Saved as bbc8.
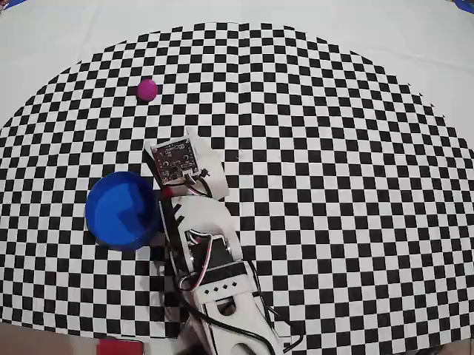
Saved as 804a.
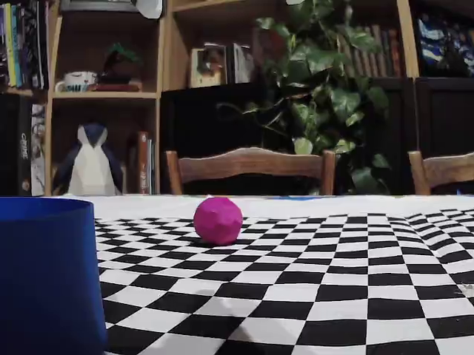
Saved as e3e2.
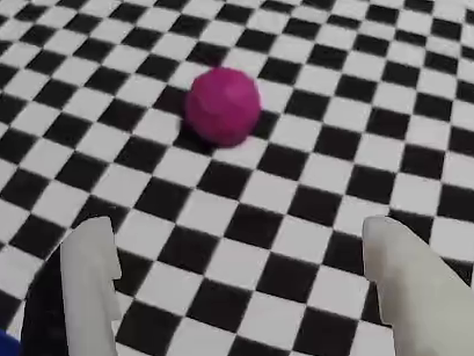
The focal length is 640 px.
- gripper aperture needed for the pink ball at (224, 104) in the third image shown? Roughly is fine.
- Approximately 32 mm.
